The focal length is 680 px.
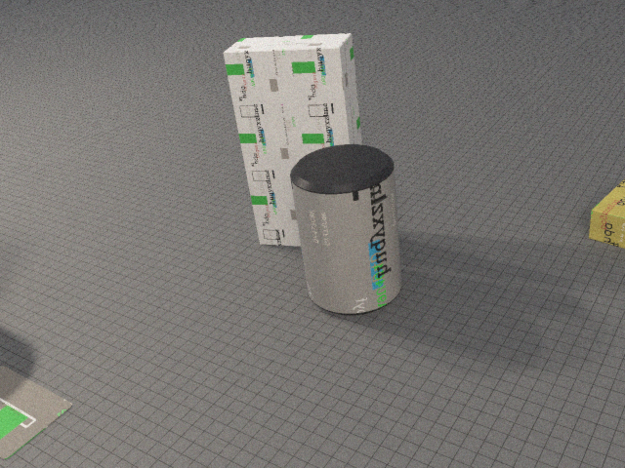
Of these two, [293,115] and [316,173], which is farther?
[293,115]

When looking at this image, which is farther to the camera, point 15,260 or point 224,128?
point 224,128

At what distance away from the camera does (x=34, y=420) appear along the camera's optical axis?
1.477 feet

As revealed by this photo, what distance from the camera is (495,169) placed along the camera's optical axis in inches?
26.86

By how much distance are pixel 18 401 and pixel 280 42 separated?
325 millimetres

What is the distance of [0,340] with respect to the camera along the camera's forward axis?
0.534 meters

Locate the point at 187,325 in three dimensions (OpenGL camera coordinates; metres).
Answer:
(-0.096, -0.070, -0.521)

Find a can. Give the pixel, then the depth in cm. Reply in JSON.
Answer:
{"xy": [348, 227], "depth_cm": 46.3}

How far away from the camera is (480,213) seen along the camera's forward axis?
61.2 cm

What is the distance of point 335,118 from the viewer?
0.524 m

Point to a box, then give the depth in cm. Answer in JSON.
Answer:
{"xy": [289, 116], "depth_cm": 53.5}

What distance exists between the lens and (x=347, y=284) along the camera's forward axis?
487mm

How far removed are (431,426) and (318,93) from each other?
258mm

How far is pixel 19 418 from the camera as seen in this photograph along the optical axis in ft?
1.489

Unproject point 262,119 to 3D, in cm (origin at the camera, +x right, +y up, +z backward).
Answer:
(-4.0, 9.2, -54.3)

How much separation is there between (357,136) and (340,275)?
133 millimetres

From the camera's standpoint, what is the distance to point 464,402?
41.9 centimetres

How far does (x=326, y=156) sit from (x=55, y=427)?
0.261 metres
